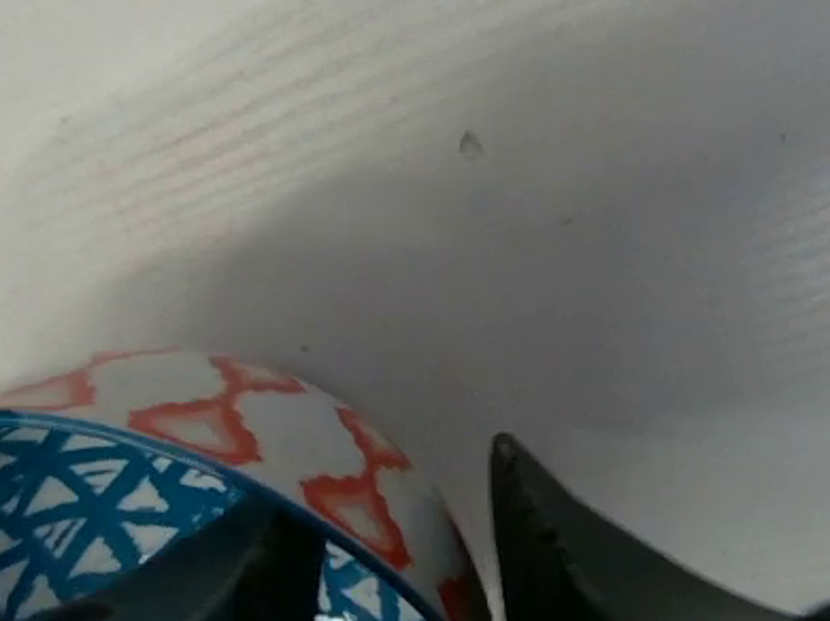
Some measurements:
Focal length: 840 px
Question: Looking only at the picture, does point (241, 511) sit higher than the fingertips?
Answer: no

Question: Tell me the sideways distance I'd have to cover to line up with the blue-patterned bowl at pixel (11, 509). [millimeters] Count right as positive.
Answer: -75

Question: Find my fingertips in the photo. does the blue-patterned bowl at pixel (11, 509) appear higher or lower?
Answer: lower

